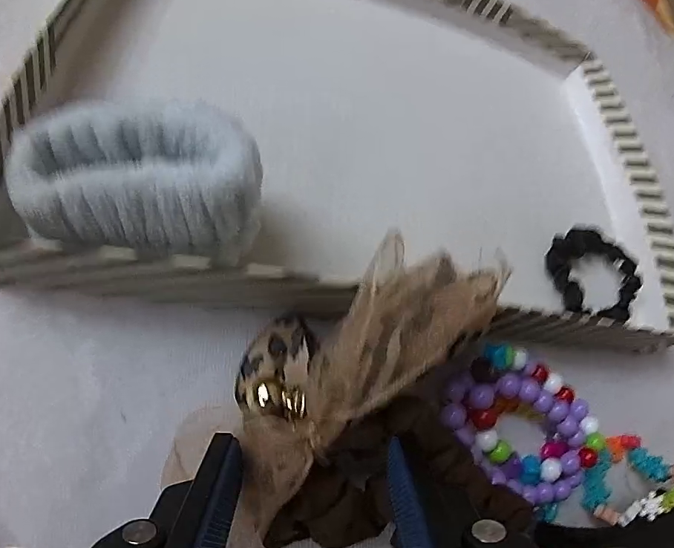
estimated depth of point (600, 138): 278 millimetres
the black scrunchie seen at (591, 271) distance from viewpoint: 228 millimetres
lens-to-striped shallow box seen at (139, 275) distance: 126 millimetres
